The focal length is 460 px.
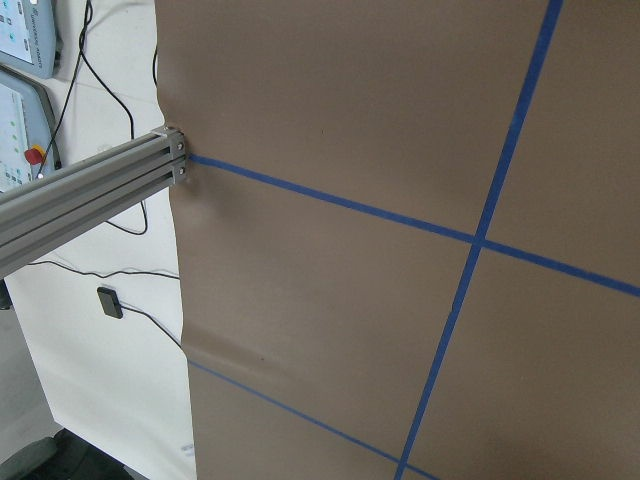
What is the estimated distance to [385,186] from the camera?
1.617 feet

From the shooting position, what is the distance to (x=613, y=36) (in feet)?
1.151

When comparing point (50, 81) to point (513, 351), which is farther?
point (50, 81)

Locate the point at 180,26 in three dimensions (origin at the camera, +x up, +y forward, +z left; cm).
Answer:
(23.3, 50.7, 15.4)

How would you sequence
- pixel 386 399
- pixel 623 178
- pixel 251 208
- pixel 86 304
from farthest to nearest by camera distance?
pixel 86 304 → pixel 386 399 → pixel 251 208 → pixel 623 178

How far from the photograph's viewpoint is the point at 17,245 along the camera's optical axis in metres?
0.415

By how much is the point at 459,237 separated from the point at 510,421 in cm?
25.8

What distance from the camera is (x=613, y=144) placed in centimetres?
38.4

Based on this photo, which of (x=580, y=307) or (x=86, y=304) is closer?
(x=580, y=307)

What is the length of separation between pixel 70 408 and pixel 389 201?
138.3 centimetres

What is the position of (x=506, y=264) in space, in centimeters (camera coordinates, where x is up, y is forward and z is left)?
(-2.7, 47.5, -19.1)

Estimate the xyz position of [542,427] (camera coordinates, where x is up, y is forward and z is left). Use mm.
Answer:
(-227, 552, -266)

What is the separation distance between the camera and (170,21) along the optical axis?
1.672 feet

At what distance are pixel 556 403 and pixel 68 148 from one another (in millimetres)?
880

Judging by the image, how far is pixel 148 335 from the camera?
40.84 inches

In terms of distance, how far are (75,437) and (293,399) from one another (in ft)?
3.729

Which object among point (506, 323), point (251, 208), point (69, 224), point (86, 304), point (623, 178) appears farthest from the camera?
point (86, 304)

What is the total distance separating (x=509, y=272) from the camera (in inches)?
18.82

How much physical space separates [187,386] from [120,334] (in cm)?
20.1

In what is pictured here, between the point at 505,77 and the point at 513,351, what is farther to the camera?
the point at 513,351

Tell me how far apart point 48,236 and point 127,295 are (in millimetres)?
589

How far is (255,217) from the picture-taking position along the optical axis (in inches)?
23.27

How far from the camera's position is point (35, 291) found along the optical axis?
1.168m
